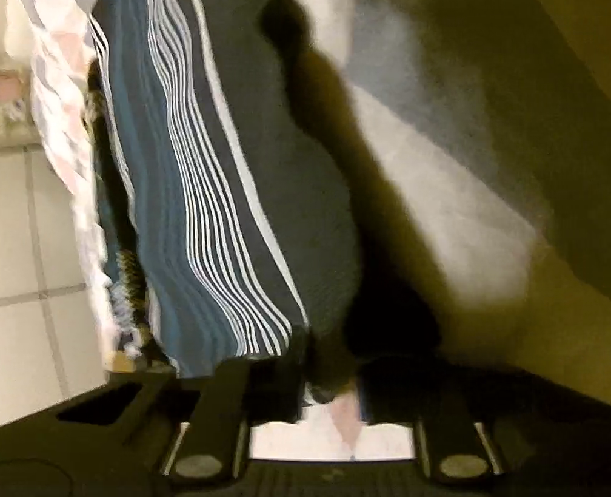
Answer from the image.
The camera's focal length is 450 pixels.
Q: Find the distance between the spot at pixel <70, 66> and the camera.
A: about 2.3 ft
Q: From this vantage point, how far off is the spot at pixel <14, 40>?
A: about 4.1 ft
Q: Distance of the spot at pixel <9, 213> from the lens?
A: about 6.6 ft
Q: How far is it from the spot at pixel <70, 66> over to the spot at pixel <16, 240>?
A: about 5.6 ft
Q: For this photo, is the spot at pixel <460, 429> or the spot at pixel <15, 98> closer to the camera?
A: the spot at pixel <460, 429>
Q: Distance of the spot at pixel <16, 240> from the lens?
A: about 6.6 ft
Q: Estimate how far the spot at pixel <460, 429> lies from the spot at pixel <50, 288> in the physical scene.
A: about 7.8 ft
